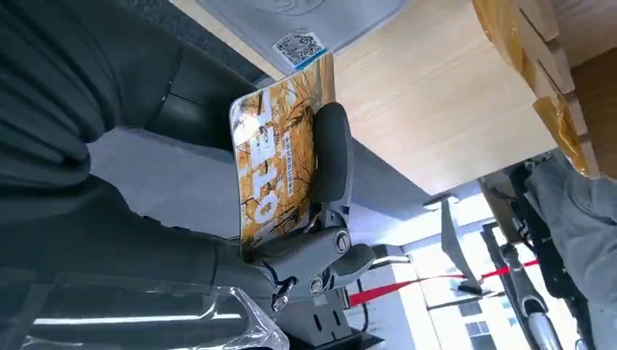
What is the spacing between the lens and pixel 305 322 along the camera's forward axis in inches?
37.25

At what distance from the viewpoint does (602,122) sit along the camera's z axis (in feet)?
0.485

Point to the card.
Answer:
(280, 156)

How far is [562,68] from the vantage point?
0.110 m

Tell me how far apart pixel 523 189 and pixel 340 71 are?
771mm

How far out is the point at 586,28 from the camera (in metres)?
0.144

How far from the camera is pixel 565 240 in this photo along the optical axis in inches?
25.69

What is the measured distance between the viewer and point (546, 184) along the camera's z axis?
2.332 feet

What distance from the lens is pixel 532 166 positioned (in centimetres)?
75.6

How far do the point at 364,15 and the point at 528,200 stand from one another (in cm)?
82.4

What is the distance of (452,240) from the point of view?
3286 mm

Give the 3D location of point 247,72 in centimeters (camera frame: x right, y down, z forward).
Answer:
(-23.3, -39.7, 119.2)

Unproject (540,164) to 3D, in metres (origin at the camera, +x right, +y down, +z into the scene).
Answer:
(0.540, -0.030, 0.729)

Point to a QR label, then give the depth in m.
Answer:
(300, 49), 0.176 m
